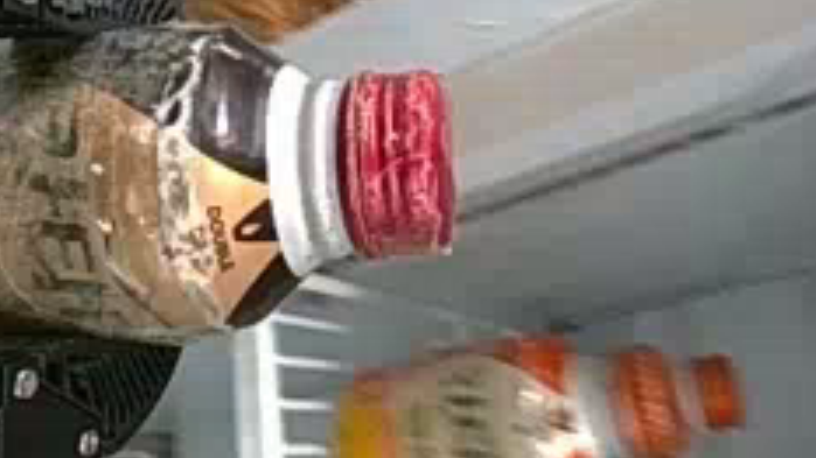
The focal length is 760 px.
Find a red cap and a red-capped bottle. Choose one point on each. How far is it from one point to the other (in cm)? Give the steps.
Red cap: pixel (393, 148), depth ≈ 12.4 cm
Red-capped bottle: pixel (110, 187), depth ≈ 12.4 cm
Offset across the image ≈ 4.7 cm
Depth offset = 12.4 − 12.4 = 0.0 cm
Total distance = √(offset across the image² + depth offset²) = √(4.7² + 0.0²) = 4.7 cm
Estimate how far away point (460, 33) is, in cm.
21.8
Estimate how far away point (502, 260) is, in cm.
37.6
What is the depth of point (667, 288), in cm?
49.2
